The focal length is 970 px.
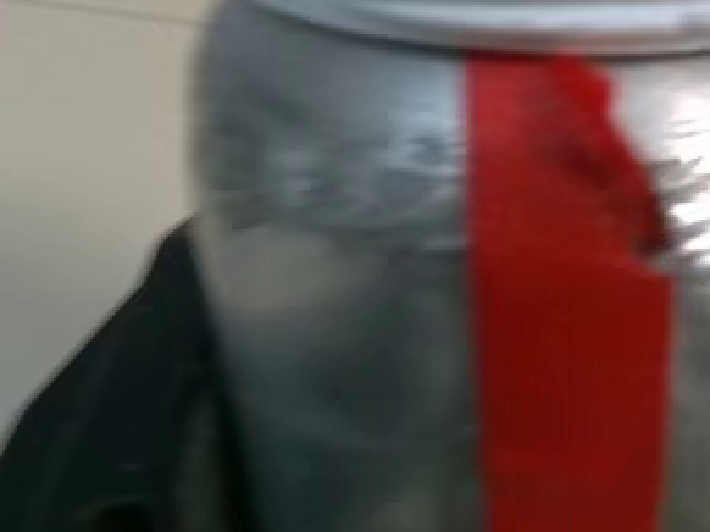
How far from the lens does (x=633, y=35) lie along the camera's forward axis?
5.1 centimetres

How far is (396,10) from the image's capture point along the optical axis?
0.053m

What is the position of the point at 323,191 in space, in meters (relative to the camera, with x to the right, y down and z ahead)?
(-0.002, -0.004, 0.056)

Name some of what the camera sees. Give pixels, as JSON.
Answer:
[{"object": "jar", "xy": [552, 298]}]

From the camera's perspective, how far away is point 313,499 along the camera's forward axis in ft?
0.215

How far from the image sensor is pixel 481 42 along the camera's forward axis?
0.053 metres

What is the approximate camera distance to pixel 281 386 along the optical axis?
63mm

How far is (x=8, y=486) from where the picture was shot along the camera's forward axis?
64mm

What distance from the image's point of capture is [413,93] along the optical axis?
0.176 feet

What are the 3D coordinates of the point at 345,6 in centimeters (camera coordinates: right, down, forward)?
(-0.1, -1.5, 5.4)

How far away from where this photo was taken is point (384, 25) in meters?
0.053
